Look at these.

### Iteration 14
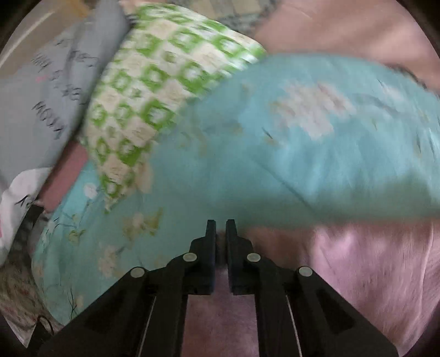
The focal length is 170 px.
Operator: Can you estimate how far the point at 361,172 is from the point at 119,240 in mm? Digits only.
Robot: 261
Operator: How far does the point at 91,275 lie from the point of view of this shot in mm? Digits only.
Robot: 198
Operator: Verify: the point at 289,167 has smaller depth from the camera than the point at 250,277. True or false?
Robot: false
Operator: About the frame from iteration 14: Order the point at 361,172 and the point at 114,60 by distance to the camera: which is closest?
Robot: point at 361,172

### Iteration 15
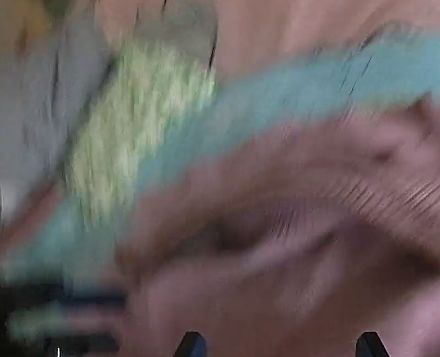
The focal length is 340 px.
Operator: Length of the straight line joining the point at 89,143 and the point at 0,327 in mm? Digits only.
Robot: 522
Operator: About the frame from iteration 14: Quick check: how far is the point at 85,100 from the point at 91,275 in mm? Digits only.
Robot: 310
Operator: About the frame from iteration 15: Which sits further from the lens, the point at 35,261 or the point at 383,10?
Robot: point at 35,261
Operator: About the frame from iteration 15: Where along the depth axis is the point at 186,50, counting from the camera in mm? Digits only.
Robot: 566
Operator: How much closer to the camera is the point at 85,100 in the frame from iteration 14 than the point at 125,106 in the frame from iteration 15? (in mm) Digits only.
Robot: 389
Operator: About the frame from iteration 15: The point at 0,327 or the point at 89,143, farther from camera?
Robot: point at 89,143
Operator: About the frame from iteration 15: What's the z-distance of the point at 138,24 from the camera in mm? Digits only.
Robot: 584
